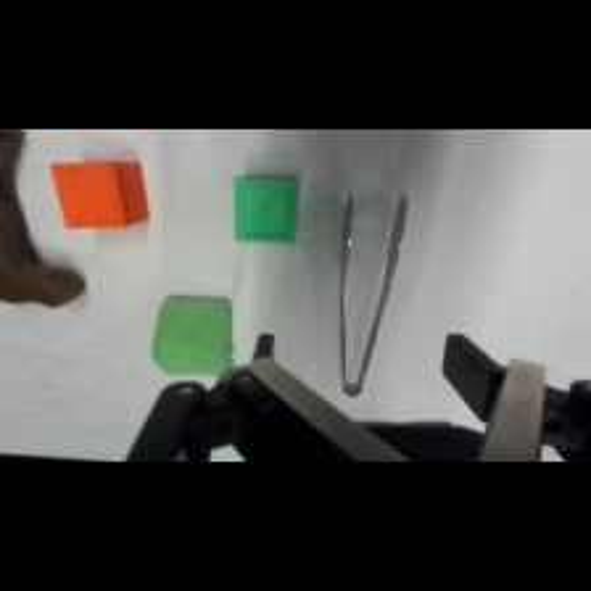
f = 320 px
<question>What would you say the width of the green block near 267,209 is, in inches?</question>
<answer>2.1in</answer>
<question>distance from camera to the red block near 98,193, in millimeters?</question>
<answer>280mm</answer>
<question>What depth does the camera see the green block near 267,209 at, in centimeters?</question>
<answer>28.2cm</answer>
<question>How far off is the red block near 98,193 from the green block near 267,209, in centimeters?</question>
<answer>14.8cm</answer>
